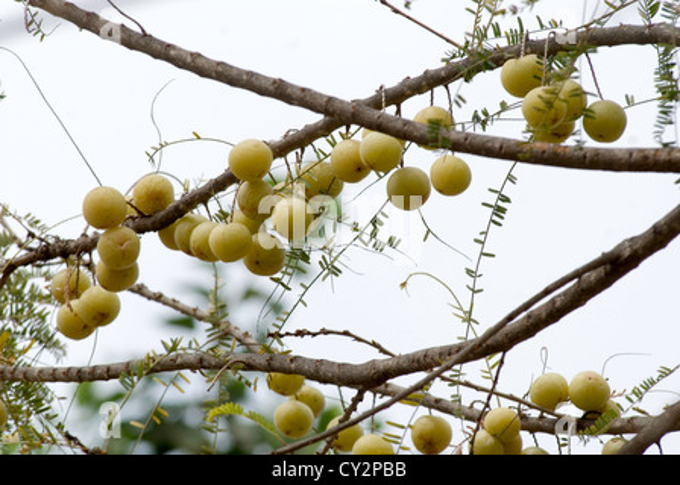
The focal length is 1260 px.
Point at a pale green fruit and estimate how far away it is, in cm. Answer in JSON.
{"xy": [522, 75], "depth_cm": 84.7}
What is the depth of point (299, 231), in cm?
86.7
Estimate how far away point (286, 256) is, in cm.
90.7
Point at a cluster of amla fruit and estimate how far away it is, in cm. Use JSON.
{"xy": [559, 103], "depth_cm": 77.3}
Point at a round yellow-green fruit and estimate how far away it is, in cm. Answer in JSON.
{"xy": [103, 208], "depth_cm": 90.3}
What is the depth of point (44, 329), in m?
1.115
